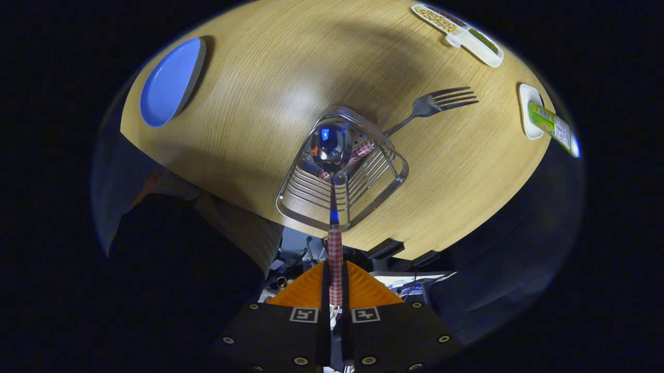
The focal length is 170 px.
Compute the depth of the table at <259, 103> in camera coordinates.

16.0 centimeters.

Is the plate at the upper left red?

No, that plate is blue.

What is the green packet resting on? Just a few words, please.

A small white dish

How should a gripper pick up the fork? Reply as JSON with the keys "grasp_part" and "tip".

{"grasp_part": "handle", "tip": "Grip the handle firmly, keep the tines pointing away, and lift it clear of the wire rack."}

